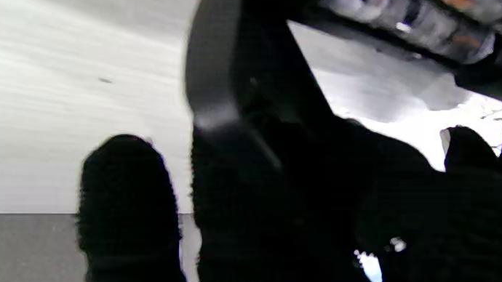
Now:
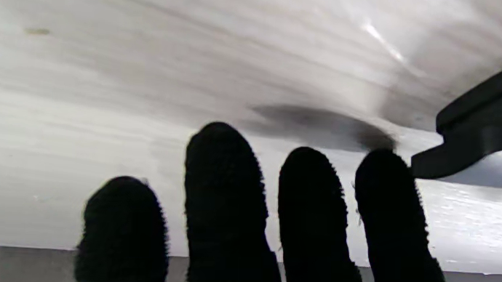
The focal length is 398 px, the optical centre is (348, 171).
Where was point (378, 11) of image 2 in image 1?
out of view
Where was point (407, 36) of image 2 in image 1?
out of view
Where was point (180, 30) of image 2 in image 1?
out of view
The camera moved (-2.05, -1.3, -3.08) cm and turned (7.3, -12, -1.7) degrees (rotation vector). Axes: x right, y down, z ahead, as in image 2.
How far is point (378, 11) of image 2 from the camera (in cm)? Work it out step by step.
Match in image 1: out of view, so can't triangulate
Estimated depth ≈ 6.7 cm
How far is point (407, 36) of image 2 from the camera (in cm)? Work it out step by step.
Match in image 1: out of view, so can't triangulate
Estimated depth ≈ 7.3 cm
